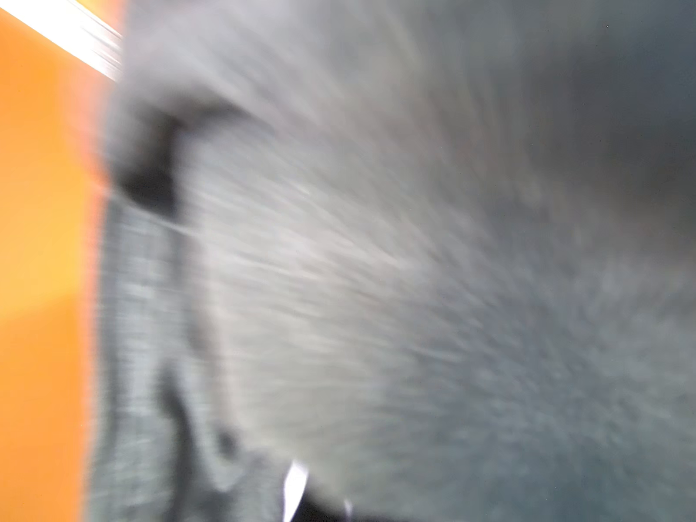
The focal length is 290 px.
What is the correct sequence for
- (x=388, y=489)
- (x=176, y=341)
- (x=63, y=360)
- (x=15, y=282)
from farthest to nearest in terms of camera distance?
(x=63, y=360) → (x=15, y=282) → (x=176, y=341) → (x=388, y=489)

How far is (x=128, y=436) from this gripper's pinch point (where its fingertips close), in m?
0.08

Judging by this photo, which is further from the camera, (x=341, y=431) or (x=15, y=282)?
(x=15, y=282)

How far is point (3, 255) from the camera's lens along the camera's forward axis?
0.36 m

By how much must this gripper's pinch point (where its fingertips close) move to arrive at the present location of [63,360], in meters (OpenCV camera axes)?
(-0.371, 0.073, 0.292)

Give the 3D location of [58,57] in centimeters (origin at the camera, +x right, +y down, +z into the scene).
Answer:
(-39.8, -26.3, 39.8)

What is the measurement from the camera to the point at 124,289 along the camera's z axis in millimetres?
91

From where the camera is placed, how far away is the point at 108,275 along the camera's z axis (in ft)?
0.30

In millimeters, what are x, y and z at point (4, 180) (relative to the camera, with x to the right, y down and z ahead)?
(-422, -93, 360)

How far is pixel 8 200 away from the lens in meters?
0.36

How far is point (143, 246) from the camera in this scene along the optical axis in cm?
8.8

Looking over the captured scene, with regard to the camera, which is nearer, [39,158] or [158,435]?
[158,435]

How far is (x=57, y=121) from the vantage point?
15.55 inches

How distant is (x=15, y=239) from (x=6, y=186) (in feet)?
0.20

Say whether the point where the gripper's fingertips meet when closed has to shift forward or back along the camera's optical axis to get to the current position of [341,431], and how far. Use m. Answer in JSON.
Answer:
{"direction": "back", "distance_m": 0.045}

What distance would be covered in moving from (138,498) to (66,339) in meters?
0.41

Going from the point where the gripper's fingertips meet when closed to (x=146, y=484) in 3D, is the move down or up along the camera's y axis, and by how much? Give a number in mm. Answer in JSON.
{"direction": "down", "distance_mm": 29}

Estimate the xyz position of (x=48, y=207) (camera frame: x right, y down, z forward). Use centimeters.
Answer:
(-39.4, -6.6, 38.6)

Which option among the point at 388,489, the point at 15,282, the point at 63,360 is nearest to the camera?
the point at 388,489

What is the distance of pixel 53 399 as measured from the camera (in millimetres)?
379

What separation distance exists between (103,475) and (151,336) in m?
0.06

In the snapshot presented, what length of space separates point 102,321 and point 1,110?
0.48 m

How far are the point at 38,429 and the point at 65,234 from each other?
23.1 centimetres

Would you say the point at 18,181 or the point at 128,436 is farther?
the point at 18,181

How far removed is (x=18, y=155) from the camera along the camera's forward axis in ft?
1.21

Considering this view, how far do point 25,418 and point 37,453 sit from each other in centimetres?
4.4

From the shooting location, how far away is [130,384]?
10.0 centimetres
